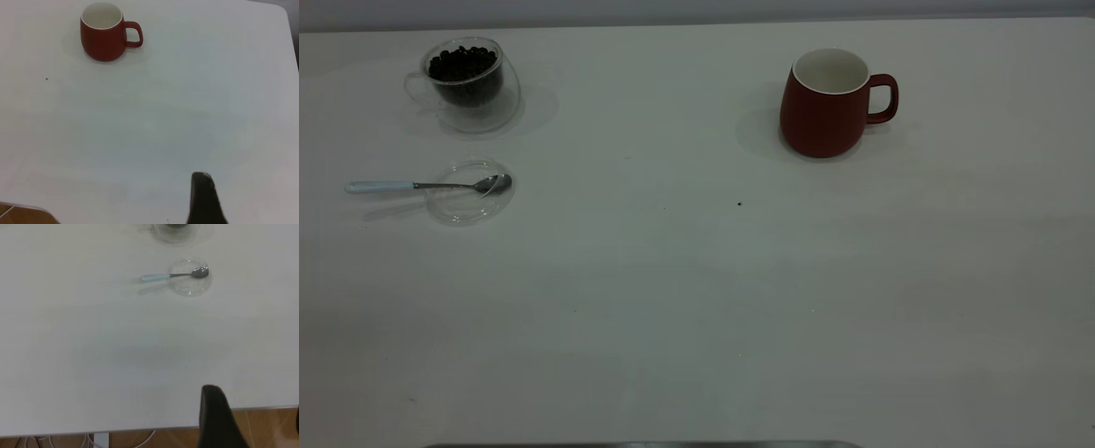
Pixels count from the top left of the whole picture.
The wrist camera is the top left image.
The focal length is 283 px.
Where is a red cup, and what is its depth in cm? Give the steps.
Position in the image: (102, 35)
Edges: (81, 43), (124, 21)
Apparent span = √((124 - 81)² + (43 - 21)²) = 48 px
Physical span ≈ 9.2 cm
Distance = focal length × physical span / apparent span = 283 × 9.2 / 48 = 54.2 cm
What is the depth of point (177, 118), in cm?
49.9
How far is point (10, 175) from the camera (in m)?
0.440
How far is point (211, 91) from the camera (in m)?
0.531
